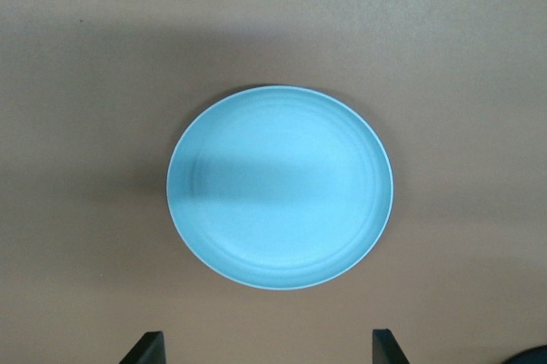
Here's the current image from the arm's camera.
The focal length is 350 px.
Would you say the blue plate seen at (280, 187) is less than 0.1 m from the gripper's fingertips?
no
